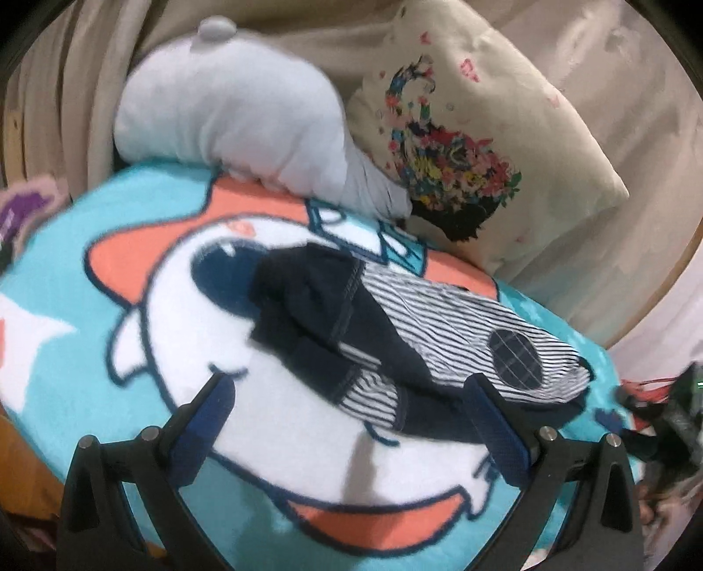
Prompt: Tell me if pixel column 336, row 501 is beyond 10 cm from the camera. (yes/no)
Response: Yes.

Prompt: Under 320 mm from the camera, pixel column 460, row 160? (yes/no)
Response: Yes.

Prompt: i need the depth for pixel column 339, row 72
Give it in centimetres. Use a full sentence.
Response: Pixel column 339, row 72 appears at a camera distance of 24.7 cm.

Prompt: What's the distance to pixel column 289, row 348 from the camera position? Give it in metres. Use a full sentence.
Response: Along the camera's viewing axis, pixel column 289, row 348 is 0.194 m out.

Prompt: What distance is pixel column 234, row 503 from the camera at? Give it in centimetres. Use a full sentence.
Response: Pixel column 234, row 503 has a depth from the camera of 12.2 cm.

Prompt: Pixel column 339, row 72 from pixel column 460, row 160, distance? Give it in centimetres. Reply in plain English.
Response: Straight-line distance, pixel column 339, row 72 to pixel column 460, row 160: 18.6 cm.

